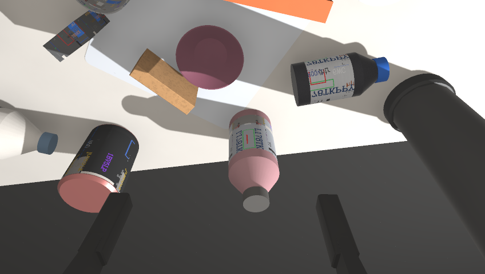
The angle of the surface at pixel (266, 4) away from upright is 90°.
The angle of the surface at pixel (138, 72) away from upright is 89°.
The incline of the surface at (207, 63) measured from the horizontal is 0°.
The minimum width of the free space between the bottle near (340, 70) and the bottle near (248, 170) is 2.0 inches.
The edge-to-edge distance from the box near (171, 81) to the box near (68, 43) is 1.9 inches.
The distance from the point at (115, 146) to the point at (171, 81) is 5.0 inches.
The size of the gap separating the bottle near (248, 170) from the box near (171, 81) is 2.7 inches.
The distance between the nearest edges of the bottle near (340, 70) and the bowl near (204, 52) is 2.3 inches.
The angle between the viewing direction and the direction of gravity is 38°.
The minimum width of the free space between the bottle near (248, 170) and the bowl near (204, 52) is 2.2 inches.
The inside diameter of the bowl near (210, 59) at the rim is 3.1 inches.
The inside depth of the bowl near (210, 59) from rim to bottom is 0.6 inches.
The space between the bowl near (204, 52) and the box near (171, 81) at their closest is 0.3 inches.
